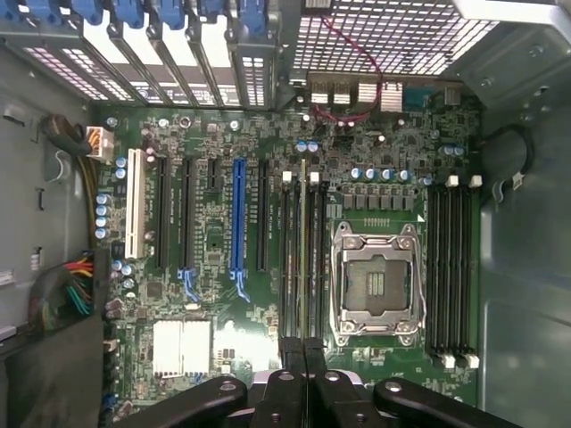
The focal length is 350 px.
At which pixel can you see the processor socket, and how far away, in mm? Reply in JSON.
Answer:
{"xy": [374, 281], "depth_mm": 296}

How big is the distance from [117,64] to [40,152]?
0.078m

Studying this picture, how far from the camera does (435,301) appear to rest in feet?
0.981

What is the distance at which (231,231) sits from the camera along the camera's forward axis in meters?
0.293

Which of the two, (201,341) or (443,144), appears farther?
(443,144)

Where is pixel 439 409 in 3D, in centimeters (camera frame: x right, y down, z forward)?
(3.7, 4.6, 8.3)

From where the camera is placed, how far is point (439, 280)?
29.9 cm

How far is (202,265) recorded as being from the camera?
292 millimetres

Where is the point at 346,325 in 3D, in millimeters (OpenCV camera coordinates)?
(52, 89, 293)

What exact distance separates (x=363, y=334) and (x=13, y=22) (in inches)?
12.13

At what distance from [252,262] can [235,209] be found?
46 mm

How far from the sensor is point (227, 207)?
294 millimetres

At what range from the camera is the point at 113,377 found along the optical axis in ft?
0.932

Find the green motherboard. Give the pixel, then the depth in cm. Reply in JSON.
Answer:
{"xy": [215, 241], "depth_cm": 29.3}

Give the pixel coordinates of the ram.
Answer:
[304,251]

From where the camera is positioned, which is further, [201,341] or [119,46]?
[201,341]

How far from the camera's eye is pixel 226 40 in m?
0.187

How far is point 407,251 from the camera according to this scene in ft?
0.967

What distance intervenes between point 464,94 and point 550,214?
0.403 feet

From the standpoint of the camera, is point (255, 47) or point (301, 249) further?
point (301, 249)
